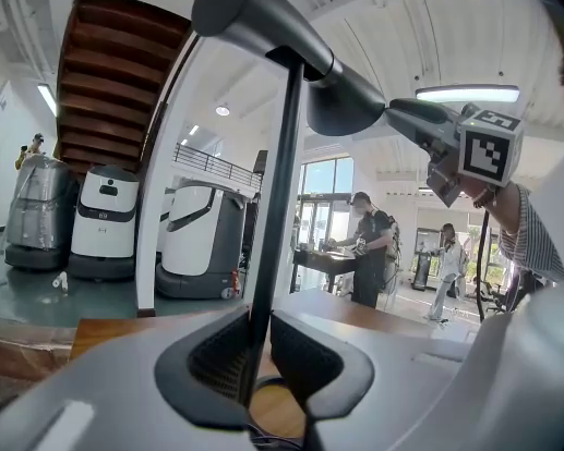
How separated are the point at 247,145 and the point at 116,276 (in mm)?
7666

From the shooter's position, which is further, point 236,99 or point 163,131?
point 236,99

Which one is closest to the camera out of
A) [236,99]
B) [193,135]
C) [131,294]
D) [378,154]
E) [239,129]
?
[131,294]

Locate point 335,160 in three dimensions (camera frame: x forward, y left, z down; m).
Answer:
(6.777, -2.324, -2.775)

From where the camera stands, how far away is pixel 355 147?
288.0 cm

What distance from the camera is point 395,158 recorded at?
3.15m

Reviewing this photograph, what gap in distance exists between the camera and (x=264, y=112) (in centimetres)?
579.7

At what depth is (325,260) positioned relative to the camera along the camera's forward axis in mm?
1608

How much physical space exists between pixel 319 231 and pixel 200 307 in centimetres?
623.3

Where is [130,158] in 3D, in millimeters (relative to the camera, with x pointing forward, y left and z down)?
(1723, 2177, -1018)

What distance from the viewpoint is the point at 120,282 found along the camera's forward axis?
3.540 ft

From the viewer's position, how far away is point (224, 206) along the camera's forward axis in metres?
1.39

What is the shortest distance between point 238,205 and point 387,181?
4.02 metres

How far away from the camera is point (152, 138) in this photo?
6.370ft

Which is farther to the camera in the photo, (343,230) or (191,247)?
(343,230)

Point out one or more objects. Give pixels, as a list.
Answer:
- stem (277, 205)

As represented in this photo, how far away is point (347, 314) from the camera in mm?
652

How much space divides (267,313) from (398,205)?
661.1cm
